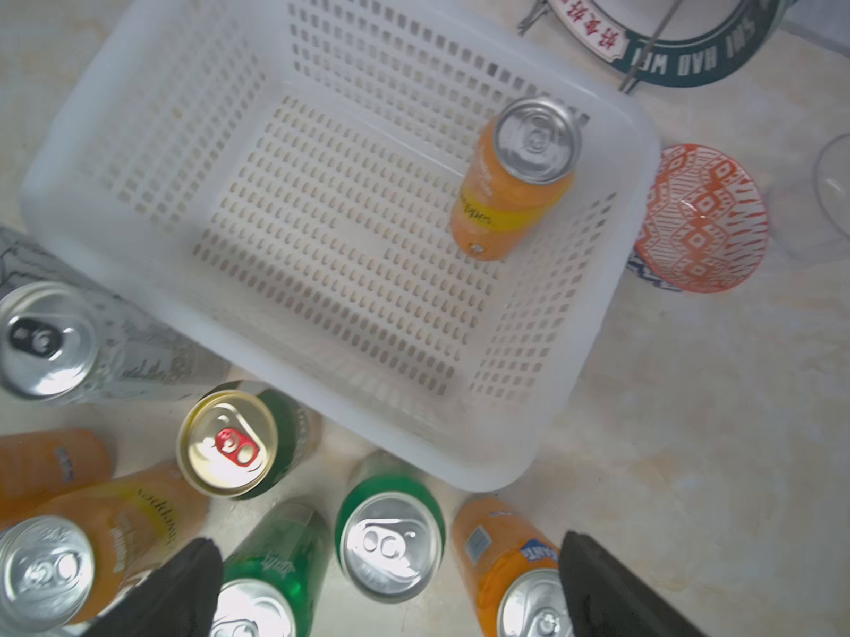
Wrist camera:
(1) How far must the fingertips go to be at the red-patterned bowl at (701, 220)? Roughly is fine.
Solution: 0.39 meters.
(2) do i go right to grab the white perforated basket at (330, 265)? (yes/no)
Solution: No.
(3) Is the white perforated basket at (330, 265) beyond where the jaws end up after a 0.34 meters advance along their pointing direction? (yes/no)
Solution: No.
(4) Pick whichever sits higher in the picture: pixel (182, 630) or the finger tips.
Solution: The finger tips.
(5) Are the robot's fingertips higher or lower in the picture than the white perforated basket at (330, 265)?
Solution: Lower.
